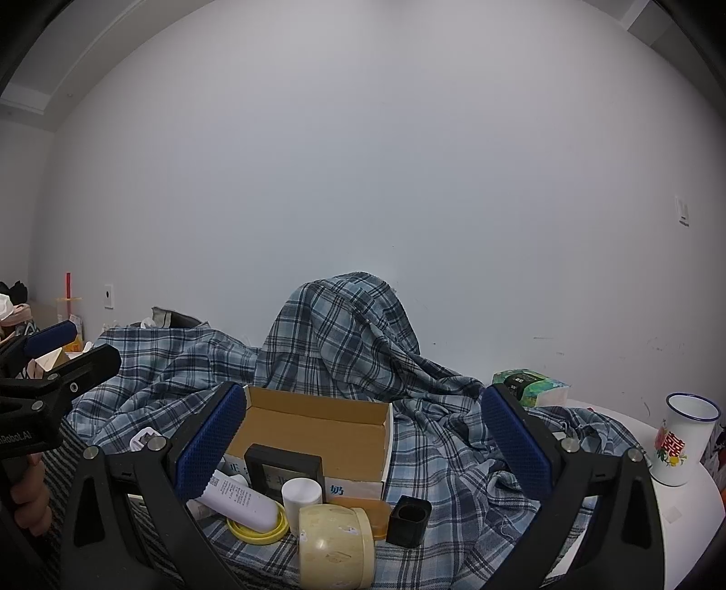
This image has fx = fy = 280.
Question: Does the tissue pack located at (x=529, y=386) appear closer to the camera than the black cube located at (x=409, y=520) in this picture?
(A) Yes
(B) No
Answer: B

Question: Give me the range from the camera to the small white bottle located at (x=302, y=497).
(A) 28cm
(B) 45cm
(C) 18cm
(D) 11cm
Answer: C

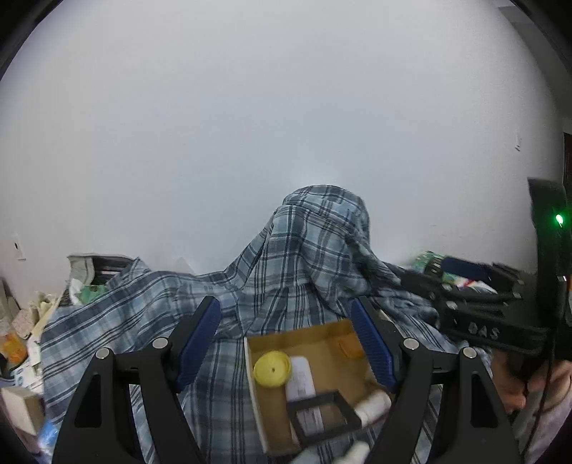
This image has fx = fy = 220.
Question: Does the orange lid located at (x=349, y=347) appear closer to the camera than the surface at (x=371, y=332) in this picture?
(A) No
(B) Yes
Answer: A

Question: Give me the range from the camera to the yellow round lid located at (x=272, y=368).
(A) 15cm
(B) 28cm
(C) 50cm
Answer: B

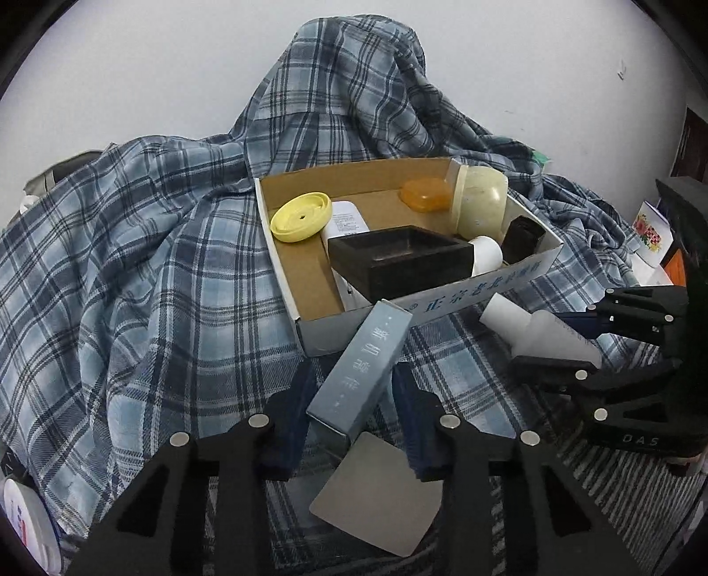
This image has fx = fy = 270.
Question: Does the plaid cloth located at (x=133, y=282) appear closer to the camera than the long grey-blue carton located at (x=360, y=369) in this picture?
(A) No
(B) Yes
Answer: A

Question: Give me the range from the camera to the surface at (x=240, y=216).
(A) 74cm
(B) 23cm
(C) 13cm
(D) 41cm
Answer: B

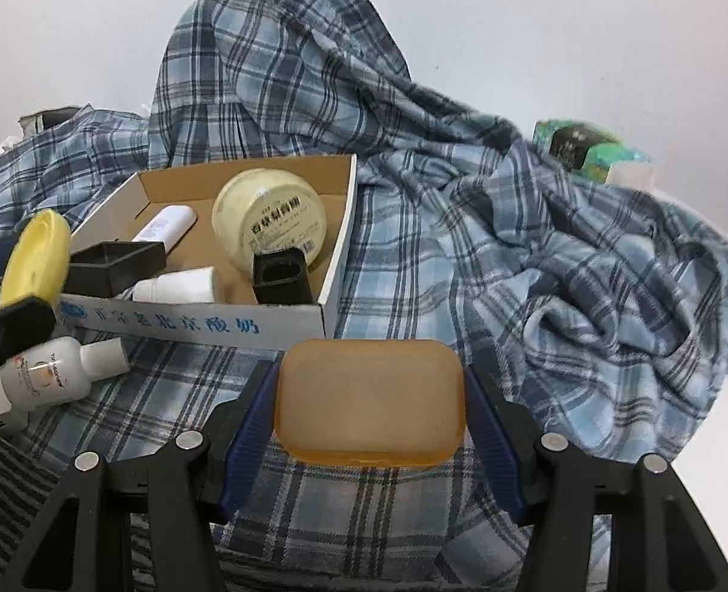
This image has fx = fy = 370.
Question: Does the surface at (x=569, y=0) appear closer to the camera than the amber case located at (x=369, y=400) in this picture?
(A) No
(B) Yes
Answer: A

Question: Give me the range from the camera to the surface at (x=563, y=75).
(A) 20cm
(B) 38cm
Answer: B

